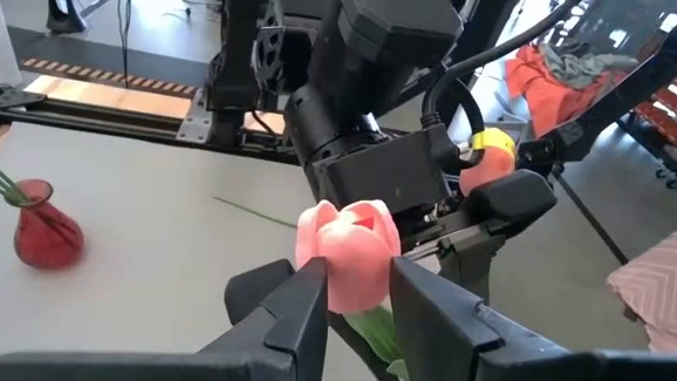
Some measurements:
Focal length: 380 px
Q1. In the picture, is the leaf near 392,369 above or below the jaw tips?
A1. Below.

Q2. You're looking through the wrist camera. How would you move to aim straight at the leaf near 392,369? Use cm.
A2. Right 2.5 centimeters / down 8.4 centimeters.

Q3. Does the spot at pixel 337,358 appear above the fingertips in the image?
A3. No.

